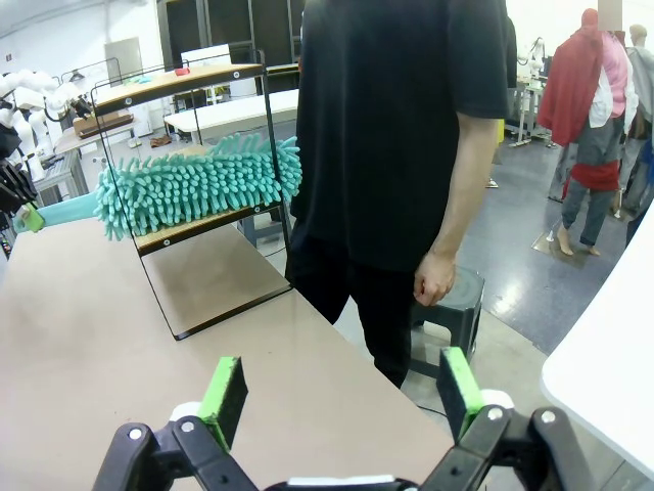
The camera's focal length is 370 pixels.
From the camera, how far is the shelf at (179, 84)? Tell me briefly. Roughly 0.36 meters.
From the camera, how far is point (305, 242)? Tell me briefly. Roughly 0.83 meters.
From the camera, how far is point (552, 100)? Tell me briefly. Roughly 1.72 meters.
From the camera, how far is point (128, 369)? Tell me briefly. Roughly 0.46 meters.
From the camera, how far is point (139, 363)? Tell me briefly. Roughly 0.47 meters.
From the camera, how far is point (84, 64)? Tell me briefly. Roughly 4.40 meters.
